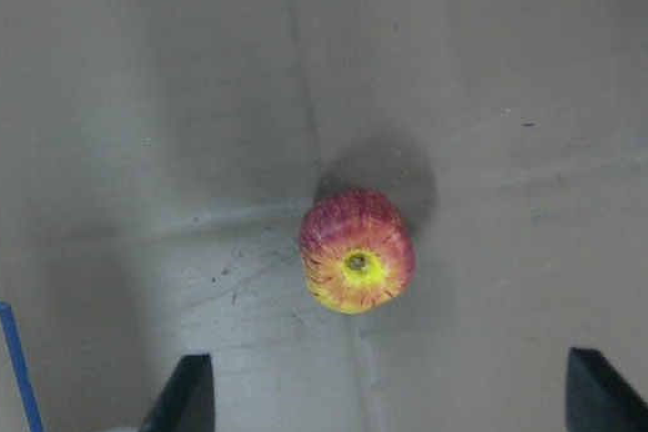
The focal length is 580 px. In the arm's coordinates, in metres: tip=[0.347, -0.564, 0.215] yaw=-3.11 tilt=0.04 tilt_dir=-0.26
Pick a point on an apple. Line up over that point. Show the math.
Apple: pixel (356, 250)
Going straight down, the gripper lands at: (377, 239)
Offset right in the picture ≈ -0.011 m
Offset up in the picture ≈ -0.007 m
Picture right, in the arm's axes = (cos(yaw), sin(yaw)) = (cos(-3.11), sin(-3.11)) = (-1.000, -0.032)
Picture up, in the arm's axes = (-sin(yaw), cos(yaw)) = (0.032, -1.000)
Move = offset right · picture right + offset up · picture up = -0.011 · (-1.000, -0.032) + (-0.007) · (0.032, -1.000) = (0.011, 0.007) m
New position = tip + move = (0.347, -0.564) + (0.011, 0.007) = (0.358, -0.557) m
Distance to move = √(0.011² + 0.007²) = 0.013 m
Lined up to begin with (within 0.02 m)? 0.013 < 0.02, so yes
